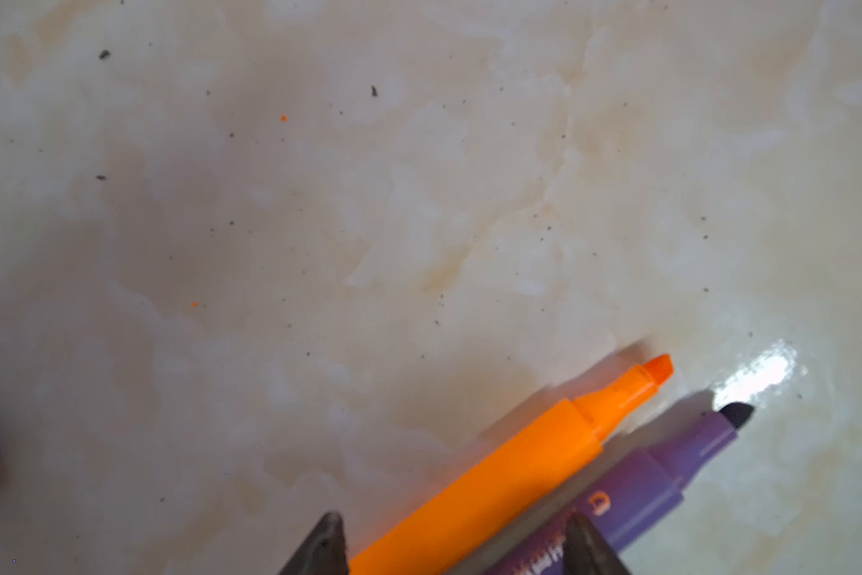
The correct sideways move for the gripper to avoid the orange pen @ (545, 455) is to the left.
From the camera's view, the hand is located, with respect to the purple pen @ (633, 494), on the left.
